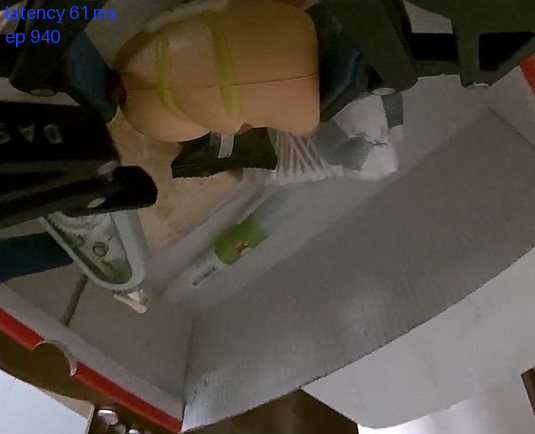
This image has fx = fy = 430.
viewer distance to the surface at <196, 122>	13.0 cm
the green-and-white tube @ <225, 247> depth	27.9 cm
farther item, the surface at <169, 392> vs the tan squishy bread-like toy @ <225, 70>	the surface at <169, 392>
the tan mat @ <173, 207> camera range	24.0 cm
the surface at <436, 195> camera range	23.5 cm
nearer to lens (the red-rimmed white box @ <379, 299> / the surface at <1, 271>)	the surface at <1, 271>
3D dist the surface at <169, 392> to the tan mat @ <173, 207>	12.8 cm
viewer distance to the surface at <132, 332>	27.1 cm
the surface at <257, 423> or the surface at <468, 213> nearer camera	the surface at <468, 213>
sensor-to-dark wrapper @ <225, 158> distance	21.8 cm
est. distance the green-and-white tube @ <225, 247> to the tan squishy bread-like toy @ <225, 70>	17.4 cm
